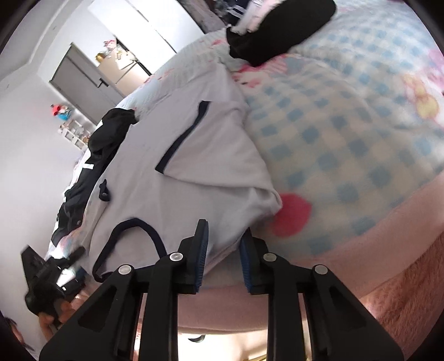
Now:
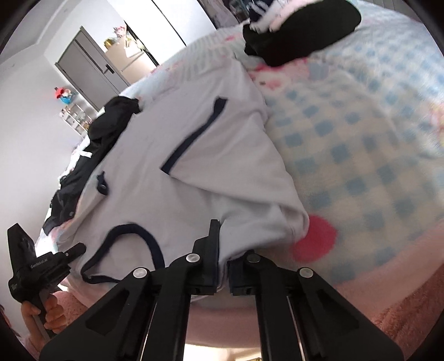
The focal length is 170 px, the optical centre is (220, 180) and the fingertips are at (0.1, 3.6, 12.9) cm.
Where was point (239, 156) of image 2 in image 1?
[219, 150]
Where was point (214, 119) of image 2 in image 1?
[199, 120]
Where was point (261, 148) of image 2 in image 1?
[237, 141]
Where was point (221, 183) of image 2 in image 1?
[206, 175]
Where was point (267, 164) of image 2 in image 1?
[242, 154]
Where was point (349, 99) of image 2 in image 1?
[321, 86]
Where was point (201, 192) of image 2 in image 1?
[191, 184]
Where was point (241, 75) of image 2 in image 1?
[224, 78]
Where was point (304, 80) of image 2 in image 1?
[282, 75]
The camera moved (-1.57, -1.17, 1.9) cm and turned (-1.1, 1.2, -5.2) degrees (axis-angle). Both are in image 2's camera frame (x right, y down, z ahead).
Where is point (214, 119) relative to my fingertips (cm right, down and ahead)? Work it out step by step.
Same point in image 1: (199, 120)
Lens distortion: too large to triangulate
Depth ≈ 17.8 cm
Right of the camera ≈ -0.6 cm
Down from the camera ≈ -6.7 cm
Offset = (right, down, depth) - fingertips = (-0.6, -6.7, 17.8) - (0.1, 3.6, 12.9) = (-0.7, -10.3, 4.9) cm
If I closed now, would that point be between the fingertips? no
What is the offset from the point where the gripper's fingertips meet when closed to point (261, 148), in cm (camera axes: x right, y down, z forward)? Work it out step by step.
Same point in image 1: (237, 141)
Lens distortion: small
With the camera's turn undone = (237, 141) rotated by (1.1, -1.2, 5.2) degrees = (237, 139)
Shift in x = 237 - 261 = -24 px
Pixels from centre = 237 - 220 = 17 px
Depth = (focal length · move right - pixels from centre · move ahead) / shift = (170 · (-1.57) - 17 · 1.9) / (-24) = (-266.9 - 32.3) / (-24) = -299.2 / (-24) = 12.5 cm
Right of the camera = (x - centre x) · depth / focal length = (261 - 220) · 12.5 / 170 = 3.0 cm
Down from the camera = (y - centre y) · depth / focal length = (148 - 180) · 12.5 / 170 = -2.4 cm
Offset = (right, down, depth) - fingertips = (3.0, -2.4, 12.5) - (0.1, 3.6, 12.9) = (2.9, -6.0, -0.4) cm
If I closed now, would that point be between the fingertips? no
